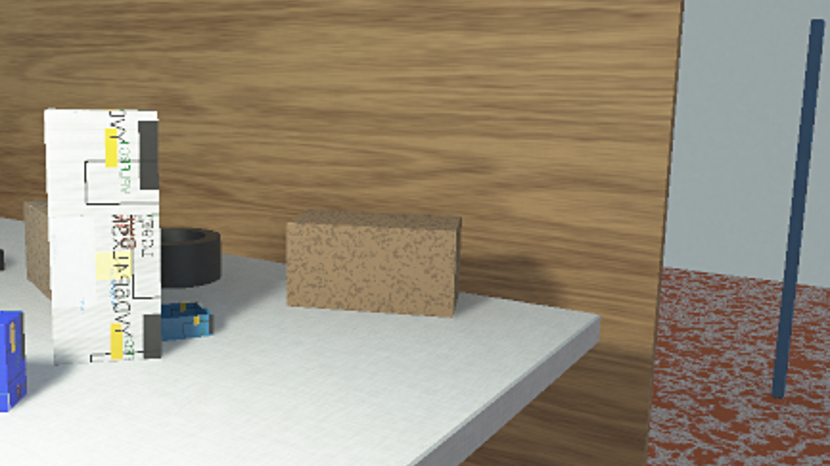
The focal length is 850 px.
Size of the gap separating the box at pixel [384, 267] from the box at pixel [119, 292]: 16.7 cm
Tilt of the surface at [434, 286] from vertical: 0 deg
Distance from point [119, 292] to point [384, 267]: 26.8 cm
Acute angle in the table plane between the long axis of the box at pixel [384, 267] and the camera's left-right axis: 6 deg
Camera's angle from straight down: 80 deg
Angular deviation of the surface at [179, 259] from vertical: 0 deg
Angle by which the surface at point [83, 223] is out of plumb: 0 deg
